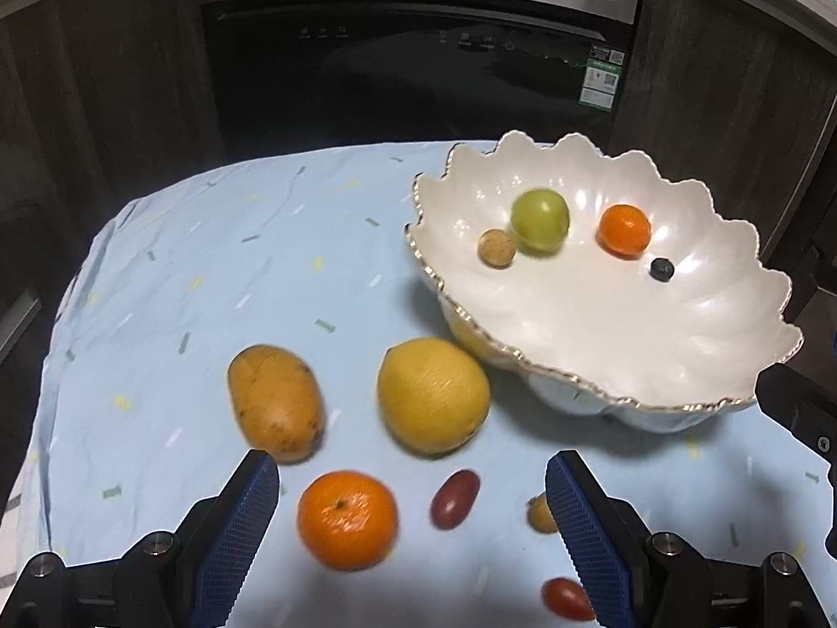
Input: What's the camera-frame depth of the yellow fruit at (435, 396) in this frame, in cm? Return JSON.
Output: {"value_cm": 20.3}
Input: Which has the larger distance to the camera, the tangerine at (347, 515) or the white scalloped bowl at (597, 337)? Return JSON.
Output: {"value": "white scalloped bowl"}
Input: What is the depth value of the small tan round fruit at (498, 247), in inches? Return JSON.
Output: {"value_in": 11.9}
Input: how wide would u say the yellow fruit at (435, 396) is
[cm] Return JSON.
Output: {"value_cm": 5.5}
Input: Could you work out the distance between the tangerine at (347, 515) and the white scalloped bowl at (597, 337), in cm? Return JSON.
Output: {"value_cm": 19.9}
